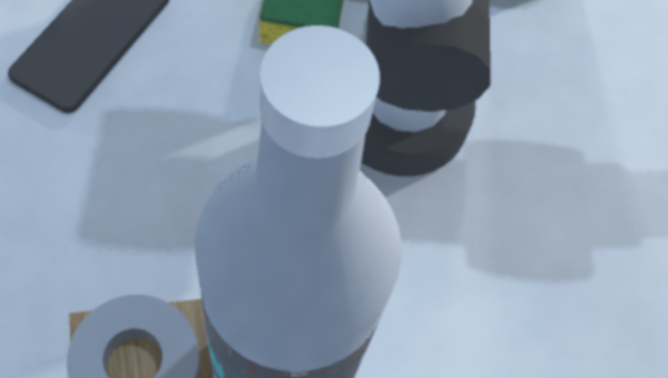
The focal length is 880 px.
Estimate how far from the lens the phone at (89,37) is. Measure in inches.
27.6

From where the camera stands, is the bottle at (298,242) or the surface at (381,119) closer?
bottle at (298,242)

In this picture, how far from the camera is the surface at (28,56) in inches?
27.1

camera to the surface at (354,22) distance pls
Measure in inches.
29.0

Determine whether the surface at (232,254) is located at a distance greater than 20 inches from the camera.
nope

